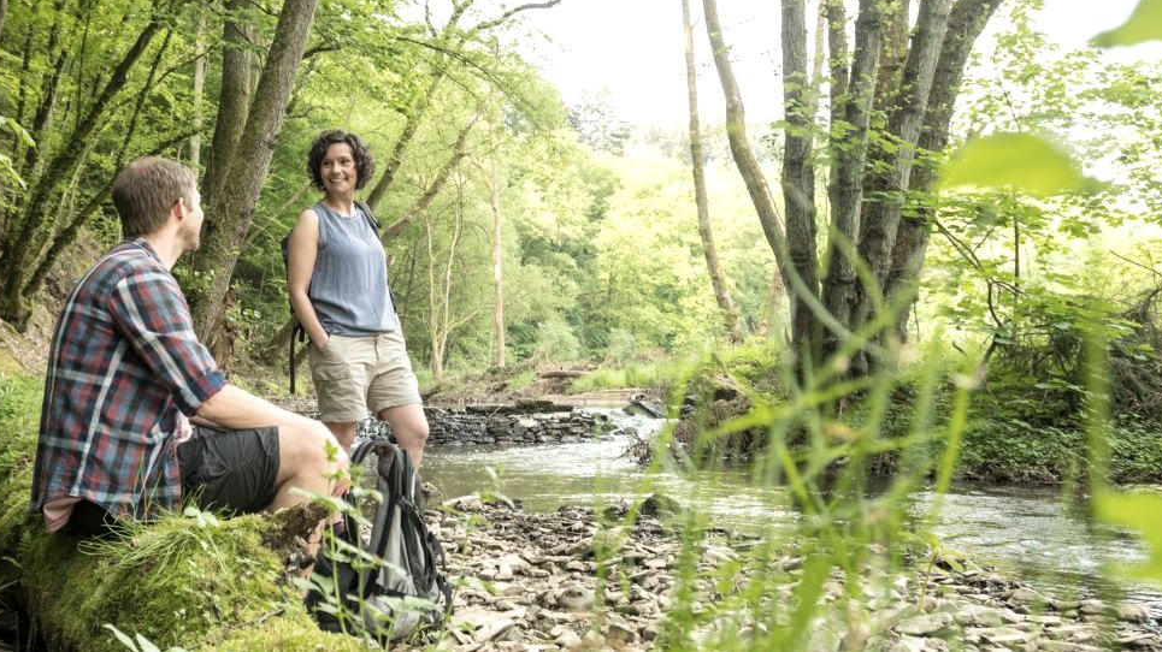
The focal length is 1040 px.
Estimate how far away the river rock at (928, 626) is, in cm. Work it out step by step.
Endpoints: (895, 631), (954, 619)
Real size: about 19.8 cm
Size in pixels = sqrt((954 - 895)^2 + (631 - 619)^2) = 60 px
Distance from the camera = focal length * real size / size in pixels = 1040 * 19.8 / 60 = 343.2 cm
